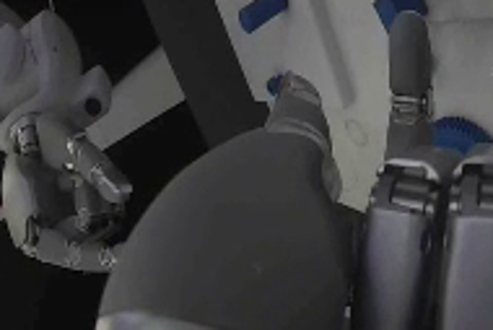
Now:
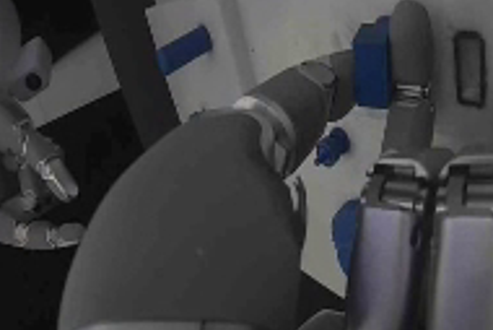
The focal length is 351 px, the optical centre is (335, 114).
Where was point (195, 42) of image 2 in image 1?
[270, 3]
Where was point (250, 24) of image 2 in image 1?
out of view
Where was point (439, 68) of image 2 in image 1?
out of view
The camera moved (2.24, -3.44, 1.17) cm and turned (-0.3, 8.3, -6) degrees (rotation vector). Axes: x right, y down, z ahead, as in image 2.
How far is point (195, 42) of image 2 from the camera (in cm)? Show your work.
Match in image 1: (270, 3)
Lens distortion: too large to triangulate
Estimated depth ≈ 22.4 cm
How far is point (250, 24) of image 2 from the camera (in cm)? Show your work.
Match in image 1: out of view, so can't triangulate
Estimated depth ≈ 21.6 cm
